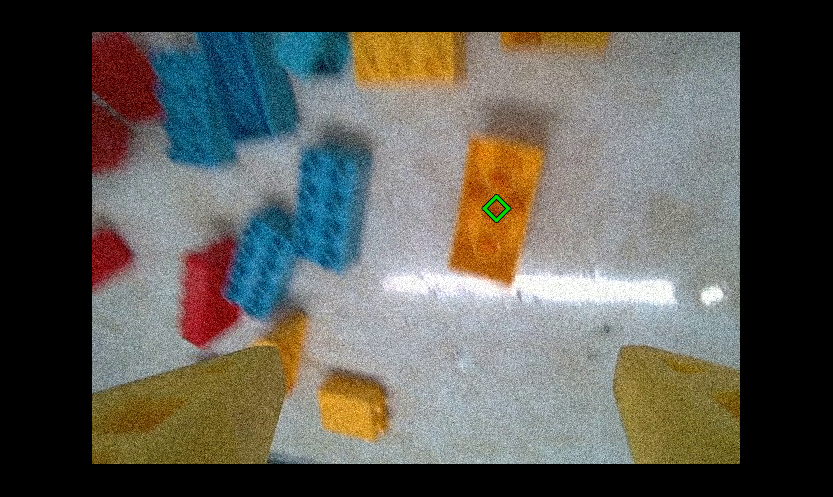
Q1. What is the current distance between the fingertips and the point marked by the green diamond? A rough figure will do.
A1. about 106 millimetres

